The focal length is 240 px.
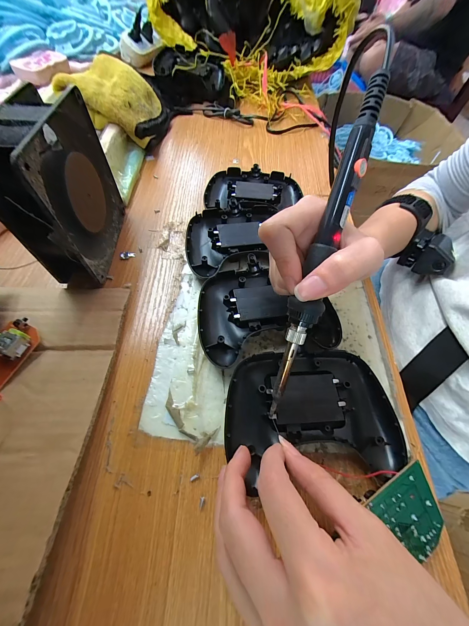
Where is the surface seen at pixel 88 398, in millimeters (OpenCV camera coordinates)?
(-107, 63, 173)

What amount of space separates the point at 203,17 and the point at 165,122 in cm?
24.3

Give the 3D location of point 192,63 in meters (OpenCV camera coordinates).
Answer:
(-0.077, -0.458, 0.437)

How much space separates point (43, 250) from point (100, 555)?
22.0cm

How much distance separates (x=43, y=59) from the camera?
41.8 cm

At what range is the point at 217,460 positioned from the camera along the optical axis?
0.172 m

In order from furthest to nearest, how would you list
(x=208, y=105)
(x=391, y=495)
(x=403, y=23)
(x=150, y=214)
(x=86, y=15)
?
(x=403, y=23) > (x=86, y=15) > (x=208, y=105) > (x=150, y=214) > (x=391, y=495)

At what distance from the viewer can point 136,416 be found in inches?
7.20

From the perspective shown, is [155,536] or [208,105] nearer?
[155,536]

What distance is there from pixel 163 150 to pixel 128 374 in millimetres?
347

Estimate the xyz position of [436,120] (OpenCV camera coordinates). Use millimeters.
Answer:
(939, -894, 1106)

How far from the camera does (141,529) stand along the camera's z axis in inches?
5.95

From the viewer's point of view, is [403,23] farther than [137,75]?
Yes

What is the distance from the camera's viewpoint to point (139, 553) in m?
0.146

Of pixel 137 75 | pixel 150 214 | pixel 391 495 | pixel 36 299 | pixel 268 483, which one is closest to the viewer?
pixel 268 483

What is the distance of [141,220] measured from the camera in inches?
11.56

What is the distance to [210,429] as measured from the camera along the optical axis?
0.179 m

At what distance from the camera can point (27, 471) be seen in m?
0.142

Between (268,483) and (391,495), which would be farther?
(391,495)

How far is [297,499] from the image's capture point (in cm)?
10.8

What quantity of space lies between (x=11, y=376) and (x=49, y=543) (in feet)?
0.377

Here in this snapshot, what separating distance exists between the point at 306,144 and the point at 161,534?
0.532 metres

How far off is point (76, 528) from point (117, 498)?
0.027 meters
